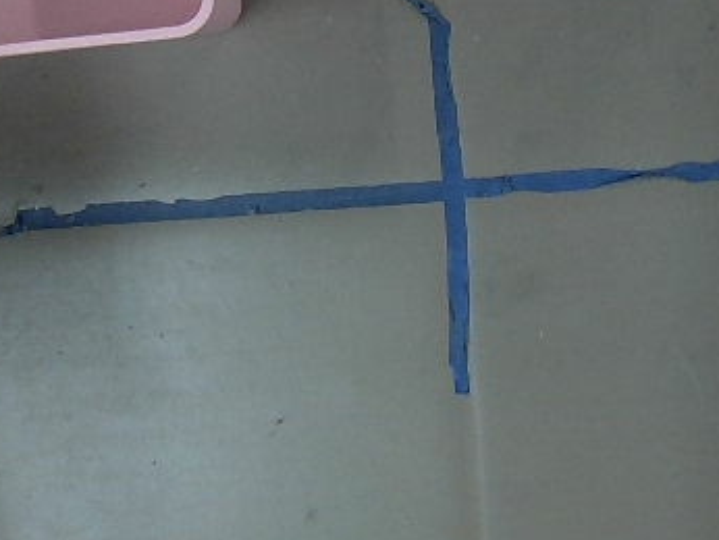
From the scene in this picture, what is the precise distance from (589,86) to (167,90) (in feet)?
0.645

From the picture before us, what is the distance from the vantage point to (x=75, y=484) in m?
0.500

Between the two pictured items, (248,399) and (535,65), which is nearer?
(535,65)

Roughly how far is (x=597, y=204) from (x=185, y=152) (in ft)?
0.645

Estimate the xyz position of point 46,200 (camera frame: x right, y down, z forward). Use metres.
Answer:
(-0.148, -0.033, 0.474)

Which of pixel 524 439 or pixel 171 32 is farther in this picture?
pixel 524 439

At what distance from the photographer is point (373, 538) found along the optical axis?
49.3 cm

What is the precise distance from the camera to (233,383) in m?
0.483

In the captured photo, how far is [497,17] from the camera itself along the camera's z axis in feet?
1.444

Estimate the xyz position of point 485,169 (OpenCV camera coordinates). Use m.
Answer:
(0.060, -0.048, 0.453)

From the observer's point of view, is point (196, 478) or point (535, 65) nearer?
point (535, 65)

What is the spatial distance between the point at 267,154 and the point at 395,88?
68 millimetres

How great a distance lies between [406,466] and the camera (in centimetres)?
48.4

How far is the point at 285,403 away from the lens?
483 millimetres

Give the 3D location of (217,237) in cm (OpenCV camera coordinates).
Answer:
(-6.8, -1.5, 47.0)

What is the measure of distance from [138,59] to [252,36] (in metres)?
0.054

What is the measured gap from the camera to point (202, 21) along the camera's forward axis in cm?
35.0

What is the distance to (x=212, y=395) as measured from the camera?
485mm

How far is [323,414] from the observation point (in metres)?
0.482

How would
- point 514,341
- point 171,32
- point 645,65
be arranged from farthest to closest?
point 514,341, point 645,65, point 171,32

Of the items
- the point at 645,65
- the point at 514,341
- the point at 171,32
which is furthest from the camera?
the point at 514,341

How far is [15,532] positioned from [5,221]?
161 millimetres

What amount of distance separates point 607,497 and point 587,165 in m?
0.169
